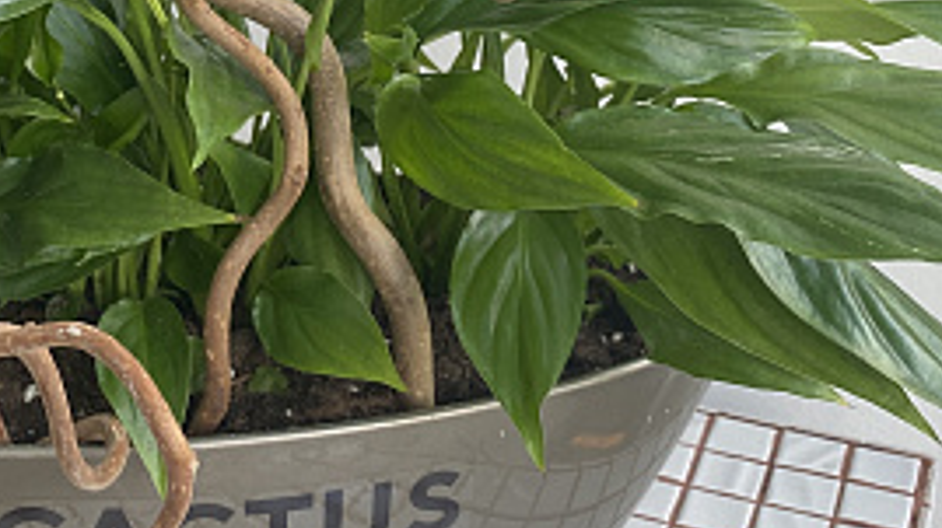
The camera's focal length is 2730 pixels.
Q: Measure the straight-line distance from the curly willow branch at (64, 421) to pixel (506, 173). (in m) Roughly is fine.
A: 0.15 meters
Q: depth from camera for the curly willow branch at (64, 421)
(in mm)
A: 798 millimeters
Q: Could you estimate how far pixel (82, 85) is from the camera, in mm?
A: 918 millimeters
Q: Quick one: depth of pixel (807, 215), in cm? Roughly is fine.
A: 81 centimeters
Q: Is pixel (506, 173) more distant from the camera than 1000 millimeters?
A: no
